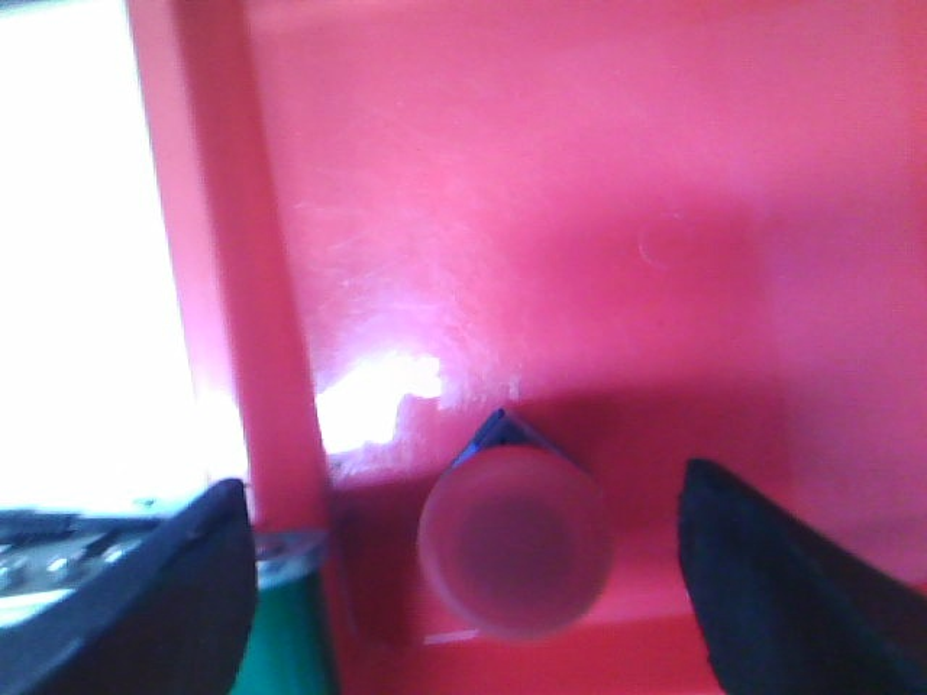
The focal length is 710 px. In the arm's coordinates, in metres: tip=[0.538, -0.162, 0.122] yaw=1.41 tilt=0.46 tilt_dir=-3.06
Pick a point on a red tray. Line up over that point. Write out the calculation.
Red tray: pixel (629, 223)
Where the gripper would land: (482, 506)
Offset right in the image ~ 0.039 m
Offset up in the image ~ 0.071 m
Image right, in the arm's axes = (cos(yaw), sin(yaw)) = (cos(1.41), sin(1.41)) = (0.160, 0.987)
Image up, in the arm's axes = (-sin(yaw), cos(yaw)) = (-0.987, 0.160)
Move = offset right * image right + offset up * image up = 0.039 * (0.160, 0.987) + 0.071 * (-0.987, 0.160) = (-0.064, 0.050) m
Goal = tip + move = (0.538, -0.162) + (-0.064, 0.050) = (0.474, -0.112) m
Distance to move = sqrt((-0.064)**2 + 0.050**2) = 0.081 m
Lined up already (within 0.02 m)? 0.081 >= 0.02, so no
